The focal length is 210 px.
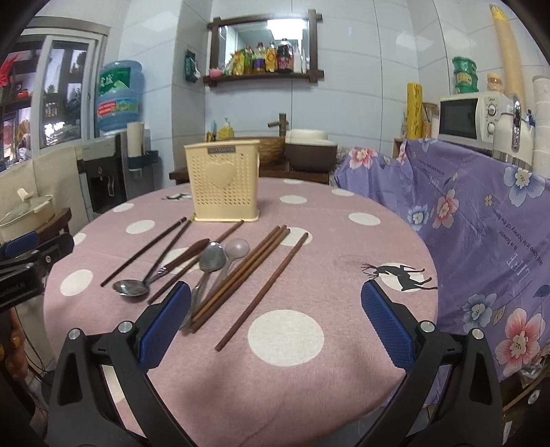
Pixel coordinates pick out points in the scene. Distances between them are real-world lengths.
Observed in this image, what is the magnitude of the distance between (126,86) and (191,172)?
89.4 centimetres

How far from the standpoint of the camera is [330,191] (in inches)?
24.54

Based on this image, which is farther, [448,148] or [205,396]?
[448,148]

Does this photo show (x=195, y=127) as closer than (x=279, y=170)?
No

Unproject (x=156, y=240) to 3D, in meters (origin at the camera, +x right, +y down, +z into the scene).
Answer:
(-0.214, 0.033, 0.336)

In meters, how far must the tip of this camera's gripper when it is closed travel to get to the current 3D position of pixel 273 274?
0.138

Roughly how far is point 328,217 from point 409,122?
1.014m

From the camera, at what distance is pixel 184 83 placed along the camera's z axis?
3.113ft

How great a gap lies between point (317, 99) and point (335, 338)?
52.60 inches

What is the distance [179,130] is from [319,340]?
1202 mm

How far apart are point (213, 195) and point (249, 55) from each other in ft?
3.840

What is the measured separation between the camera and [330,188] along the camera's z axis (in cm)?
65.0

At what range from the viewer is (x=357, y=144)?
1241mm

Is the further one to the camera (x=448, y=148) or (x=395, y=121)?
(x=395, y=121)

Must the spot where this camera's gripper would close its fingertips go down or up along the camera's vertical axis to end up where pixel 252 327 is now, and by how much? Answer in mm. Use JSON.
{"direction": "down", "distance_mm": 67}

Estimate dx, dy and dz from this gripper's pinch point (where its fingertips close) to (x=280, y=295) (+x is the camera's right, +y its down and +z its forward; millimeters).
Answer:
(4, 48, 102)

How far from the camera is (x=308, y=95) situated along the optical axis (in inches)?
45.40

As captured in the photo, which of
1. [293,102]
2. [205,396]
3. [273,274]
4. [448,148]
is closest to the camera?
[205,396]

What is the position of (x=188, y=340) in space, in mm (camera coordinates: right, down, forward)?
(-83, 113, 166)

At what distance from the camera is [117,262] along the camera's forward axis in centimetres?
26.7

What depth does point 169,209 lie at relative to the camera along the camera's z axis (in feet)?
1.597

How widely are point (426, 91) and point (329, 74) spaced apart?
66.1 centimetres

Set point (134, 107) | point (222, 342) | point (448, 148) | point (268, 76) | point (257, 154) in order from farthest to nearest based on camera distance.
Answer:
point (268, 76) > point (134, 107) > point (448, 148) > point (257, 154) > point (222, 342)

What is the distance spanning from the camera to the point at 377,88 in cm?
105.8

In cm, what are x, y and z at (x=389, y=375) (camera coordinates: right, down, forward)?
(9.8, 13.2, 12.5)

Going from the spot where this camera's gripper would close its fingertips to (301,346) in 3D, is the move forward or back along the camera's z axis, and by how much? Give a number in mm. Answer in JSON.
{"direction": "forward", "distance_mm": 38}

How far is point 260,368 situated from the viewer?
0.478 ft
